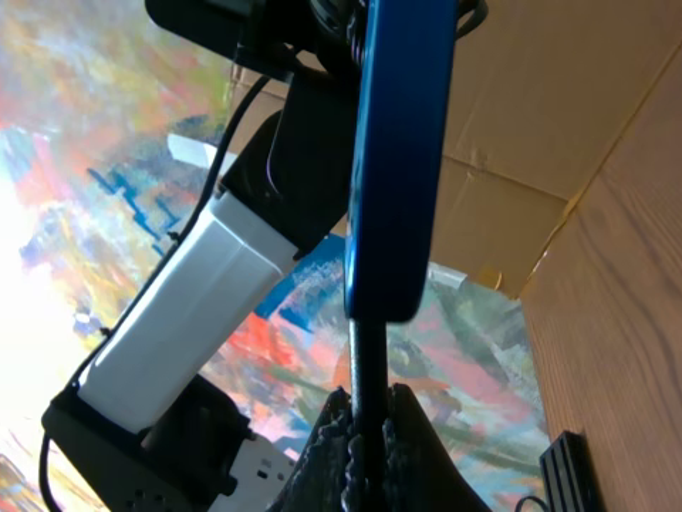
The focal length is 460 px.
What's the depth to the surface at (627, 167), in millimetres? Estimated at 619 mm.
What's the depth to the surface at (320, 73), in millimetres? Estimated at 207 mm.
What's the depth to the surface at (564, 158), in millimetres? Estimated at 698 mm.
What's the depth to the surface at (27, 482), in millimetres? Estimated at 1654 mm.
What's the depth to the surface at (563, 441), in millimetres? Estimated at 521 mm.
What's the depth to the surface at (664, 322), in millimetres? Estimated at 448 mm.
